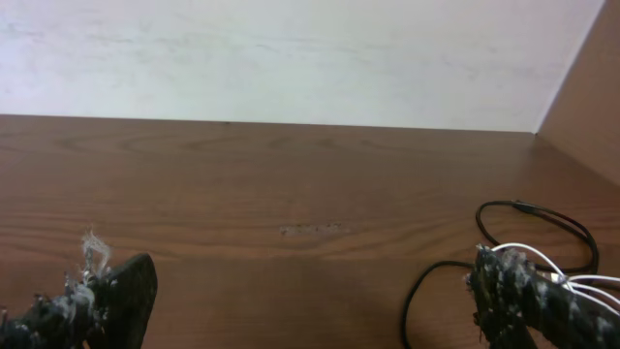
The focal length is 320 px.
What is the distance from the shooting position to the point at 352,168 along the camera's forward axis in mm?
487

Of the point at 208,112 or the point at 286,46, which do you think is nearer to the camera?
the point at 286,46

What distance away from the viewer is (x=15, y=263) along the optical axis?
0.967 ft

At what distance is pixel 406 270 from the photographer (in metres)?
0.319

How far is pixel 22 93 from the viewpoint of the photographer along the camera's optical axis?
0.545 metres

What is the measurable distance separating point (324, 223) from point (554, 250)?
26.8 centimetres

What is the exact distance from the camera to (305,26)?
1.713 feet

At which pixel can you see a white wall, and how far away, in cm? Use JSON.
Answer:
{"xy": [291, 58], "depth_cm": 54.8}

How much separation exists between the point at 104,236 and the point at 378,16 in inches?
19.94

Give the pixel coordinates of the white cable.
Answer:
[550,262]

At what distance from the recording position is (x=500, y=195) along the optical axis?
45.2cm

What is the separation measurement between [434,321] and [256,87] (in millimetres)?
460

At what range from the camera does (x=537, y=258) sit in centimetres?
34.7

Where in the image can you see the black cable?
(511, 203)

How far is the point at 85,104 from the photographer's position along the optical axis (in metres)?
0.563

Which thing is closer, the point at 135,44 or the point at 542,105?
the point at 135,44

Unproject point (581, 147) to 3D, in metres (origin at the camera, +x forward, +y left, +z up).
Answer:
(0.571, -0.504, 0.046)

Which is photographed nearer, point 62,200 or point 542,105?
point 62,200

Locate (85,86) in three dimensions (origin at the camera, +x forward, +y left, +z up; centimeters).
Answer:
(54.6, 38.9, 15.2)

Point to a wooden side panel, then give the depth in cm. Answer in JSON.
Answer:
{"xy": [591, 97], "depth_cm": 55.4}

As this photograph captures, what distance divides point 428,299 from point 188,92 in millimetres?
501
